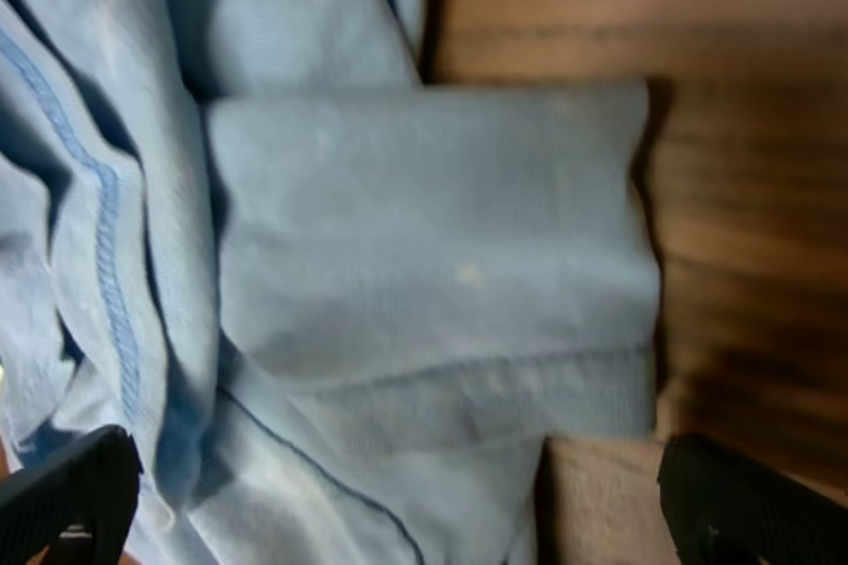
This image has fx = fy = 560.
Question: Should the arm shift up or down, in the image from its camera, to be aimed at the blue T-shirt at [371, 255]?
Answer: up

